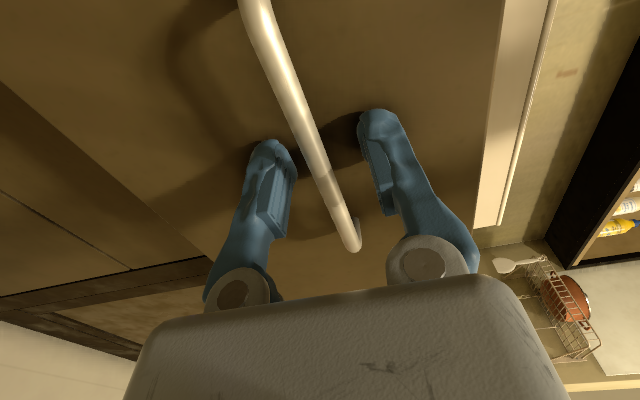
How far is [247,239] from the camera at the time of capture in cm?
9.0

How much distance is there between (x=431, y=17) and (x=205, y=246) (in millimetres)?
170

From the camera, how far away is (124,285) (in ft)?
1.37

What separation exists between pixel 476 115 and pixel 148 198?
0.16 metres

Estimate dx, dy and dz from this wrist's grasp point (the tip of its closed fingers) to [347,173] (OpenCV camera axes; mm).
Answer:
(11, 10, 15)

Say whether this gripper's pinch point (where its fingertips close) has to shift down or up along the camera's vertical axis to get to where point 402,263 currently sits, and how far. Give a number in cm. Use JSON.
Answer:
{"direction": "down", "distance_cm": 3.8}

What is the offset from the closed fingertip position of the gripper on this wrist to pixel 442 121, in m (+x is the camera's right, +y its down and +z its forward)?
(0.049, -0.010, -0.006)

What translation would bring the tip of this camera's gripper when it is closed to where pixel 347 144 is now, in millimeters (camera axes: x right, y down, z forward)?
(10, -2, 2)

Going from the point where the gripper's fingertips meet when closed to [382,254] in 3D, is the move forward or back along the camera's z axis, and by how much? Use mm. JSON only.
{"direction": "forward", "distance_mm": 70}

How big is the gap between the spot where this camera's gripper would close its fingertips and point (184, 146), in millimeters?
63

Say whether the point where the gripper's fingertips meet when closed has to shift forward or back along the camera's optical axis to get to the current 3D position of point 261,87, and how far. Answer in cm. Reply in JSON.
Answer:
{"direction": "back", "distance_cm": 1.7}

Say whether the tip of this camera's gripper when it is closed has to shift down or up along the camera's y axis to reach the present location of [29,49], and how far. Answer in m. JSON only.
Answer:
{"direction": "up", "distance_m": 0.028}

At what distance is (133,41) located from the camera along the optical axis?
9.2 centimetres

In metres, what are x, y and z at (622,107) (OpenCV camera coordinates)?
(0.909, -0.278, 0.828)

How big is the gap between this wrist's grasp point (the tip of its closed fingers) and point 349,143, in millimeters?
11

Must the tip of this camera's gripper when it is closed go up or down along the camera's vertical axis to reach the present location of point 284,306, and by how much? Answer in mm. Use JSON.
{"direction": "down", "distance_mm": 43}

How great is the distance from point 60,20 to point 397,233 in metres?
0.17

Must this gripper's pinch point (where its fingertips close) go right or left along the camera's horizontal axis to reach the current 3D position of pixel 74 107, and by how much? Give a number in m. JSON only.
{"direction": "left", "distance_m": 0.099}

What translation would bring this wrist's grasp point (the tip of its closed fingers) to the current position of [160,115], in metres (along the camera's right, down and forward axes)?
(-0.067, -0.011, -0.009)

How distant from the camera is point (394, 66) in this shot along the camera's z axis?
3.89 inches
